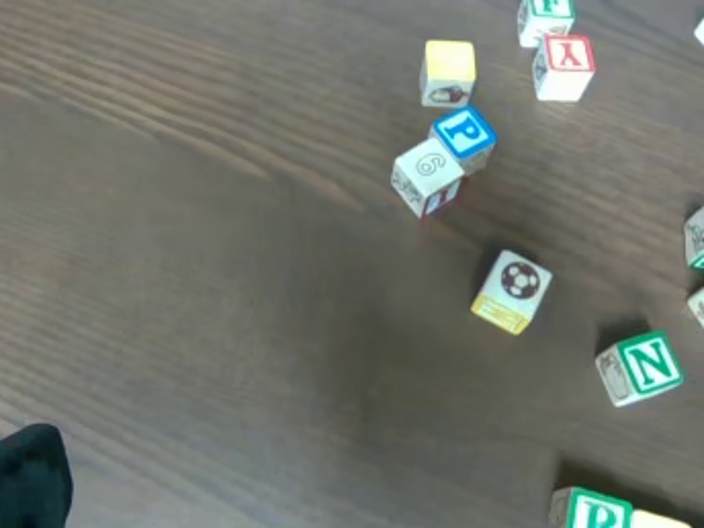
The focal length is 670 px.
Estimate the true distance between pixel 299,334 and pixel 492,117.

Around 19.1 centimetres

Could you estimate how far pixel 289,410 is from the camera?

Around 35.3 centimetres

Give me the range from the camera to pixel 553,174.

Around 41.5 centimetres

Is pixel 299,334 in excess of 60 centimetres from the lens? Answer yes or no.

No

